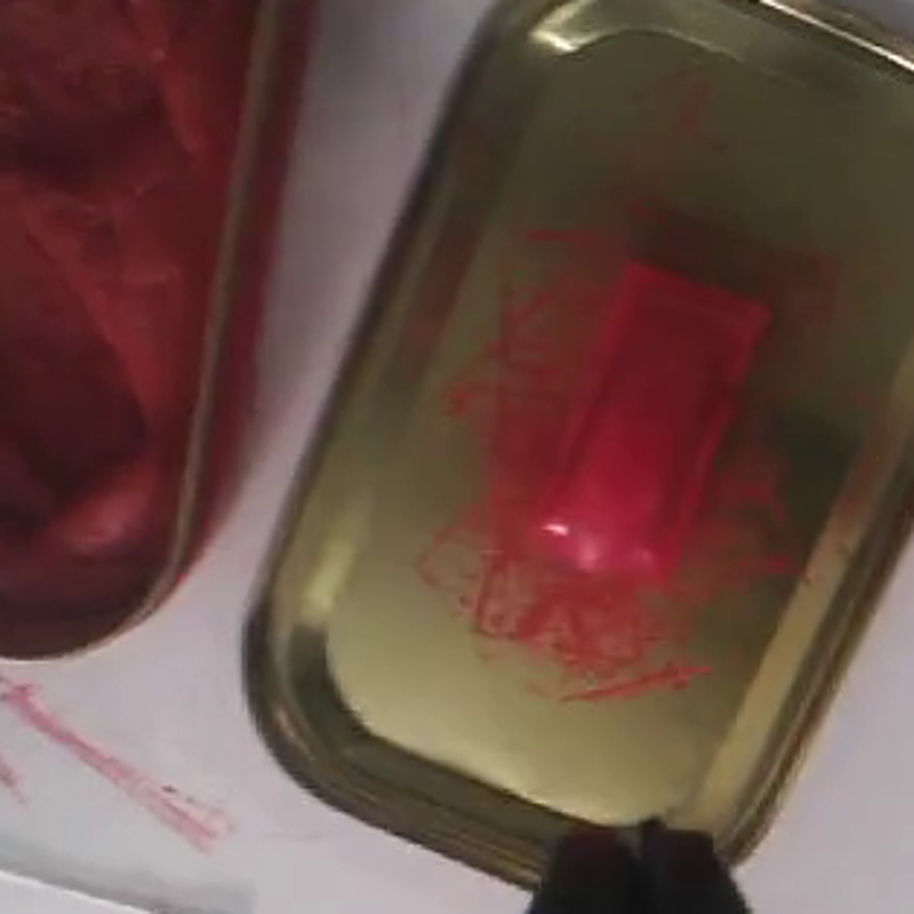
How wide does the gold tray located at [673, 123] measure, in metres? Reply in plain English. That'd be about 0.085 meters.
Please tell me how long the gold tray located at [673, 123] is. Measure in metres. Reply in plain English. I'd say 0.136 meters.
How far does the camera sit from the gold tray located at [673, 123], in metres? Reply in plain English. 0.204 meters.
